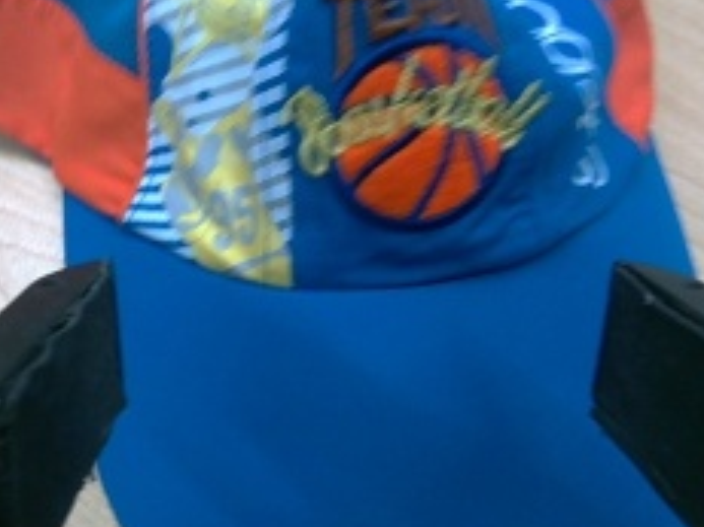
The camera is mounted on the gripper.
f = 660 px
**Question:** Depth order question: does point (196, 385) come after point (77, 297) going away from the camera? Write 1 for yes and 0 for no.
**Answer:** 1

**Question:** Depth order question: does point (473, 394) come after point (659, 297) going away from the camera? Write 1 for yes and 0 for no.
**Answer:** 1

**Question:** What's the depth to point (367, 440) in centimeters? Just the number.
**Answer:** 12.8

